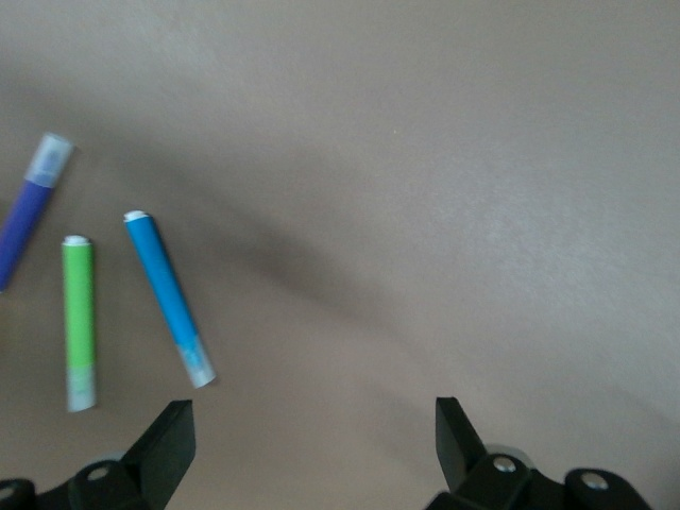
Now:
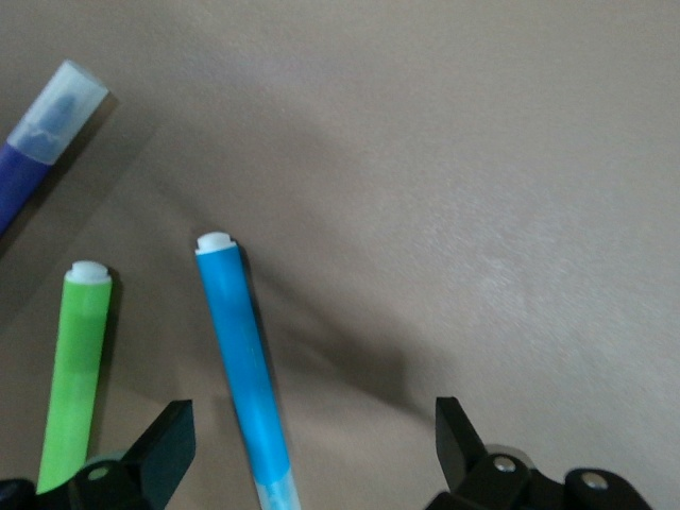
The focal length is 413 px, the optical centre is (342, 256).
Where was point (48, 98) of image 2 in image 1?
[44, 154]
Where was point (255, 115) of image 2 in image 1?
[149, 146]
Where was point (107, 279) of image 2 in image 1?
[87, 244]
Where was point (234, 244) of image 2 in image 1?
[146, 216]
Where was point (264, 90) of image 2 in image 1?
[152, 132]
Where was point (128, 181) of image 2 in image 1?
[91, 190]
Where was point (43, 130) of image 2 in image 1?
[43, 170]
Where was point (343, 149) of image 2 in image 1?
[198, 157]
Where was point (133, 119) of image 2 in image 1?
[89, 157]
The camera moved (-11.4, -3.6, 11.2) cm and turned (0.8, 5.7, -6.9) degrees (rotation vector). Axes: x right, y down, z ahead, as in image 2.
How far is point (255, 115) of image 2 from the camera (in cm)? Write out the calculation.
Same point in image 1: (149, 146)
Lens distortion: small
With the camera's turn undone = (149, 146) rotated by (-0.8, -5.7, 6.9) degrees = (113, 121)
Parallax in x = 113 - 255 = -142 px
Pixels from centre = 113 - 342 = -229 px
Depth = (focal length * move right - pixels from centre * move ahead) / parallax = (413 * (-11.4) - (-229) * 11.2) / (-142) = (-4708.2 - (-2564.8)) / (-142) = -2143.4 / (-142) = 15.1 cm
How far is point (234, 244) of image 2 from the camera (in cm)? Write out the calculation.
Same point in image 1: (146, 216)
Lens distortion: small
With the camera's turn undone = (146, 216) rotated by (-0.8, -5.7, 6.9) degrees = (100, 193)
Parallax in x = 100 - 234 = -134 px
Pixels from centre = 100 - 342 = -242 px
Depth = (focal length * move right - pixels from centre * move ahead) / parallax = (413 * (-11.4) - (-242) * 11.2) / (-134) = (-4708.2 - (-2710.4)) / (-134) = -1997.8 / (-134) = 14.9 cm
